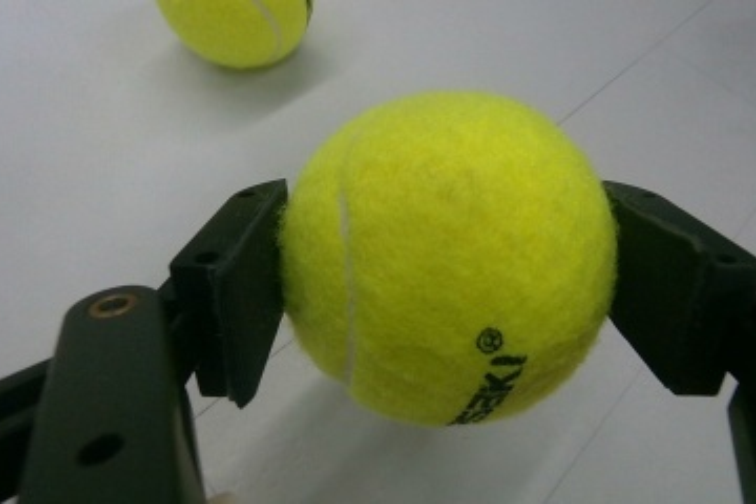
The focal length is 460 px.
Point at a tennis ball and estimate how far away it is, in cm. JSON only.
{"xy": [446, 234], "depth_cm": 7.6}
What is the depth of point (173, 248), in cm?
15.5
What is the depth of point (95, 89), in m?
0.186
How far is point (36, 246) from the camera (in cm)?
14.8
